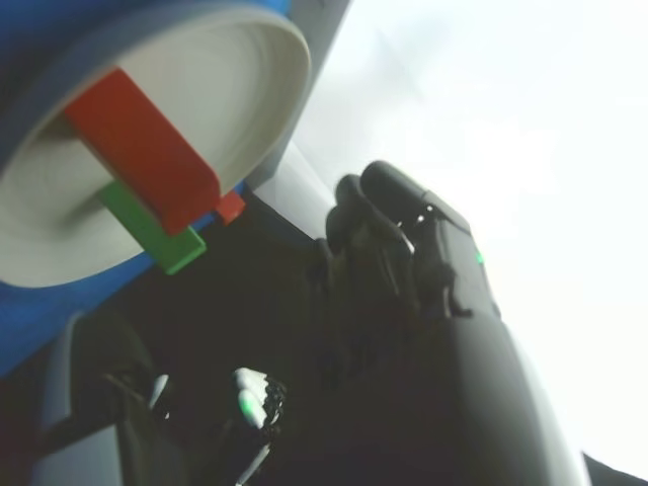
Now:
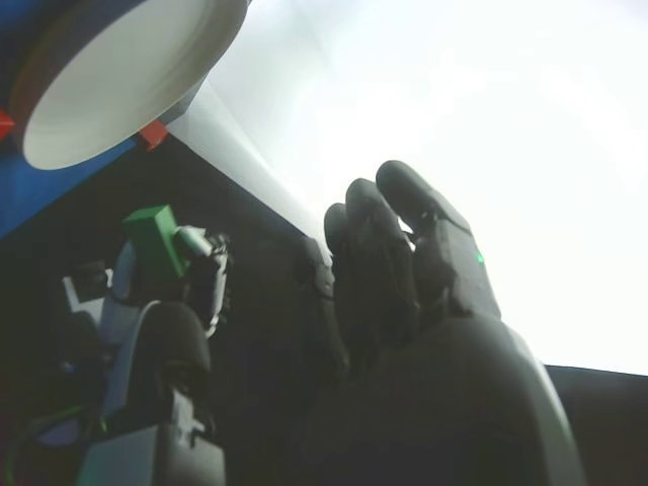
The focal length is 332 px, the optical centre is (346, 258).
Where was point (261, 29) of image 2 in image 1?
[349, 82]
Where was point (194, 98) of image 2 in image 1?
[282, 159]
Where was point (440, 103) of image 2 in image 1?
[604, 160]
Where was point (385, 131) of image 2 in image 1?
[509, 195]
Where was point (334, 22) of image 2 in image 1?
[442, 63]
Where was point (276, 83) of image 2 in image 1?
[367, 142]
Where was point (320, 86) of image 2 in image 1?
[420, 143]
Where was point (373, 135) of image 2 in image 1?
[491, 199]
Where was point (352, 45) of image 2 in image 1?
[467, 89]
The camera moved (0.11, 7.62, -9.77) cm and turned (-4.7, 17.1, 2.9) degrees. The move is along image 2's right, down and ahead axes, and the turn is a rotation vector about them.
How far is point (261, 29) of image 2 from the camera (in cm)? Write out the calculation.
Match in image 1: (349, 82)
Lens distortion: small
Corrected for the turn = (349, 82) rotated by (4.7, -17.1, -2.9) degrees = (234, 38)
Disparity in x = 234 − 261 = -27 px
Pixels from centre = 234 − 346 = -112 px
Depth = (focal length × move right − pixels from centre × move ahead) ÷ disparity = (332 × 0.11 − (-112) × (-9.77)) ÷ (-27) = (36.52 − 1094.24) ÷ (-27) = -1057.72 ÷ (-27) = 39.2 cm
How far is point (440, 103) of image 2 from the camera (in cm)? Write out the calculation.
Match in image 1: (604, 160)
Lens distortion: small
Corrected for the turn = (604, 160) rotated by (4.7, -17.1, -2.9) degrees = (471, 138)
Disparity in y = 138 − 103 = 35 px
Pixels from centre = 138 − 258 = -120 px
Depth = (focal length × move down − pixels from centre × move ahead) ÷ disparity = (332 × 7.62 − (-120) × (-9.77)) ÷ 35 = (2529.84 − 1172.4) ÷ 35 = 1357.44 ÷ 35 = 38.8 cm
